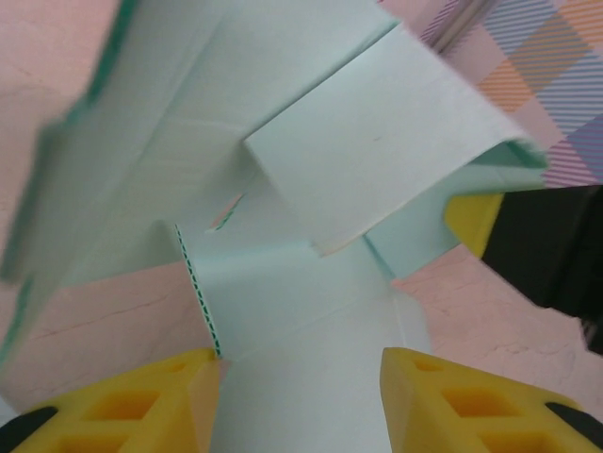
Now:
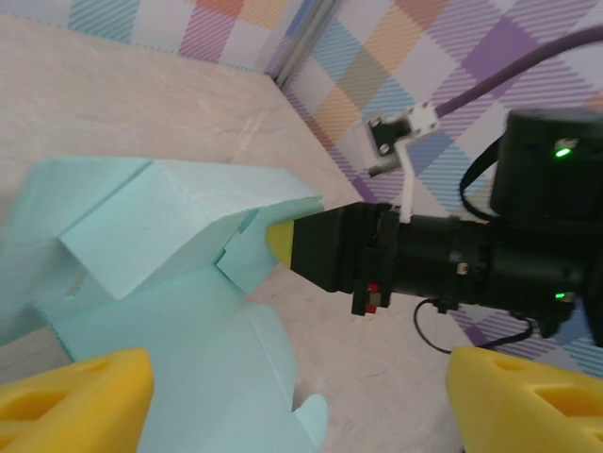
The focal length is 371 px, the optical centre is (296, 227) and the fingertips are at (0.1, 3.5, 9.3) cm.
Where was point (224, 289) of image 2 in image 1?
[369, 265]
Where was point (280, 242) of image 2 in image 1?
[468, 220]
